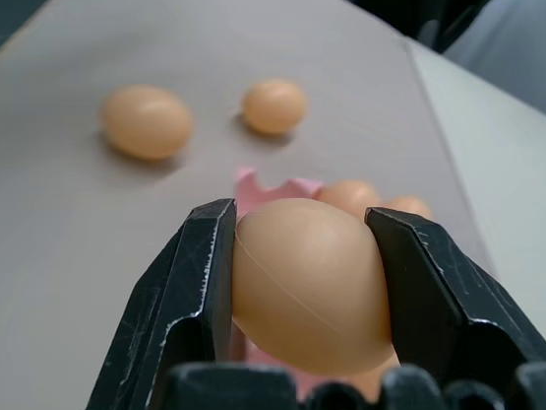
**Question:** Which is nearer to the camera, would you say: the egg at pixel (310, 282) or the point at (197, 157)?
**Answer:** The nearer one is the egg at pixel (310, 282).

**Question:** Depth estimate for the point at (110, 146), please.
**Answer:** About 21.9 cm from the camera.

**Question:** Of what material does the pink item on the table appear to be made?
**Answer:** It appears to be made of plastic.

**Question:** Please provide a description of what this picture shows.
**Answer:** The picture shows a black gripper holding a brown egg above a pale grey surface, on which further eggs and a pink holder can be seen.

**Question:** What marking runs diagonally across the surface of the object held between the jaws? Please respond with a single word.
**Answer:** Line

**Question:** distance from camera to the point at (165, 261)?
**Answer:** Its depth is about 6.9 cm.

